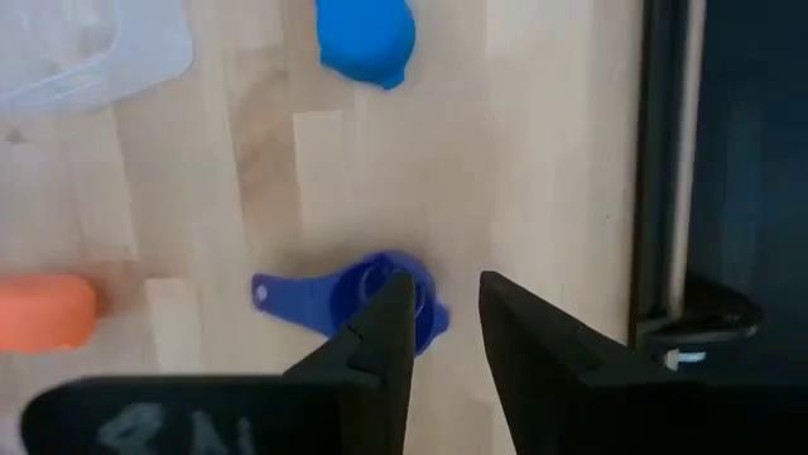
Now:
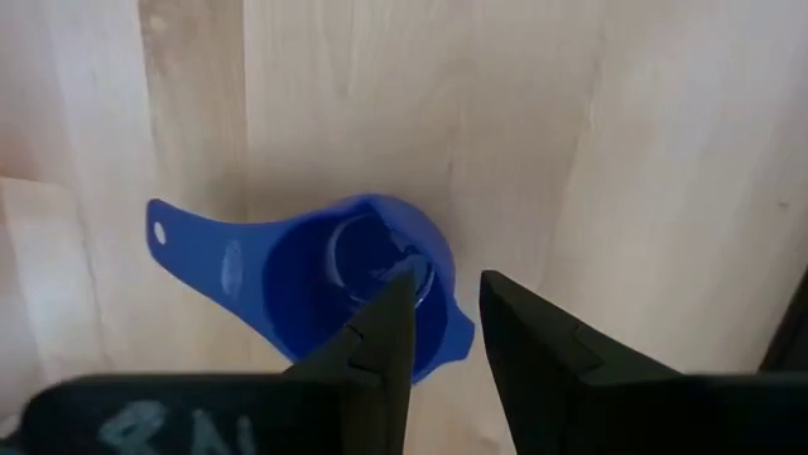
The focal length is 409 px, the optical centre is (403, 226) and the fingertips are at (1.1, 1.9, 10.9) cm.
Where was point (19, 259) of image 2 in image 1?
[155, 326]
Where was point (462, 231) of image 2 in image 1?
[439, 263]
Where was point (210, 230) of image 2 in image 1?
[298, 283]
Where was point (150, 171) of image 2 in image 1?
[244, 261]
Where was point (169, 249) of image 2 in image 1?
[274, 299]
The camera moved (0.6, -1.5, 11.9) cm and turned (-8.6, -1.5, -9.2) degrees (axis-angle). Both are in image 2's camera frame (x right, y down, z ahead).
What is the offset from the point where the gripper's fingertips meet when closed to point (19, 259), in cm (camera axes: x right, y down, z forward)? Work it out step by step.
Match in image 1: (155, 326)
Lens distortion: small
Without the rotation = (155, 326) rotated by (8.6, 1.5, 9.2) degrees = (166, 224)
Disparity in x = 166 - 19 = 147 px
Pixels from centre = 166 - 403 = -237 px
Depth = (focal length · move right - pixels from centre · move ahead) / disparity = (409 · 0.6 - (-237) · 11.9) / 147 = (245.4 - (-2820.3)) / 147 = 3065.7 / 147 = 20.9 cm
Right of the camera ≈ -19.9 cm
Down from the camera ≈ 1.7 cm
From the fingertips = (right, down, depth) - fingertips = (-19.9, 1.7, 20.9) - (1.1, 1.9, 10.9) = (-21.0, -0.2, 10.0) cm
If I closed now, would that point be between the fingertips? no
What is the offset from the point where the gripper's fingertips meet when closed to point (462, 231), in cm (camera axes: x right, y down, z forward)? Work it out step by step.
Match in image 1: (439, 263)
Lens distortion: small, but the shift is too small to rely on once the turn is undone
Depth ≈ 17.1 cm
Right of the camera = (x - centre x) · depth / focal length = (462 - 403) · 17.1 / 409 = 2.5 cm
Down from the camera = (y - centre y) · depth / focal length = (231 - 226) · 17.1 / 409 = 0.2 cm
From the fingertips = (right, down, depth) - fingertips = (2.5, 0.2, 17.1) - (1.1, 1.9, 10.9) = (1.4, -1.7, 6.2) cm
If I closed now, would that point be between the fingertips? no
